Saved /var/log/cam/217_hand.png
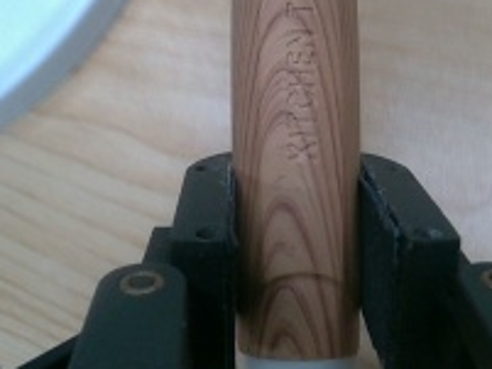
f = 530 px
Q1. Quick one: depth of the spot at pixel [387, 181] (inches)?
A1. around 3.5 inches

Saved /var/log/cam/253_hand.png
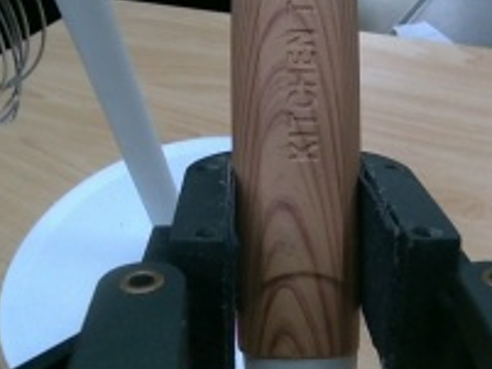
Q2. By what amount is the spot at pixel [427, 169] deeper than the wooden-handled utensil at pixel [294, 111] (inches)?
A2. around 9.6 inches

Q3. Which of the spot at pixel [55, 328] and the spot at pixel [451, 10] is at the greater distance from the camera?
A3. the spot at pixel [451, 10]

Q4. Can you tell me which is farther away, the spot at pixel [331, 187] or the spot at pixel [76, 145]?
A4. the spot at pixel [76, 145]

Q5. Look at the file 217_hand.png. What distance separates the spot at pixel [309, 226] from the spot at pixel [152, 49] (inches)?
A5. around 4.0 inches

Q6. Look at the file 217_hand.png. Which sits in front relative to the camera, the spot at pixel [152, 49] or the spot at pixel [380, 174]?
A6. the spot at pixel [380, 174]

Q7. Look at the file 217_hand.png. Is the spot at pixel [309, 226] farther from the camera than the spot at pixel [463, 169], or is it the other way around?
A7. the spot at pixel [463, 169]

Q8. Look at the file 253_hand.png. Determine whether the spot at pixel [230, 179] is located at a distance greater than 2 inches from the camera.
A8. yes

